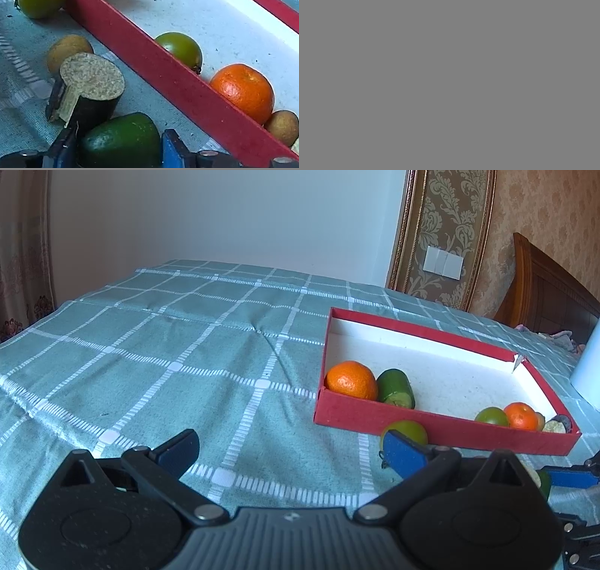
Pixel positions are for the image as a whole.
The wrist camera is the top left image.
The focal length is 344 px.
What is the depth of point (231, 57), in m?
0.276
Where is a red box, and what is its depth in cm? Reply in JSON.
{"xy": [136, 43], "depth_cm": 21.4}
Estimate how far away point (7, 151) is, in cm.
15.5
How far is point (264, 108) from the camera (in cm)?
19.3
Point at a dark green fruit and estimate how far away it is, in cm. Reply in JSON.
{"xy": [122, 148], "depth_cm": 14.9}
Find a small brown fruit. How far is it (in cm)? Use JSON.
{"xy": [283, 126], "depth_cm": 19.2}
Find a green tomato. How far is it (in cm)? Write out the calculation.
Pixel: (179, 48)
Endpoints: (164, 33), (202, 62)
Span in pixels = √((202 - 164)² + (62 - 33)²) = 48 px
Real span ≈ 3.1 cm
Depth = focal length · real span / span in pixels = 344 · 3.1 / 48 = 22.2 cm
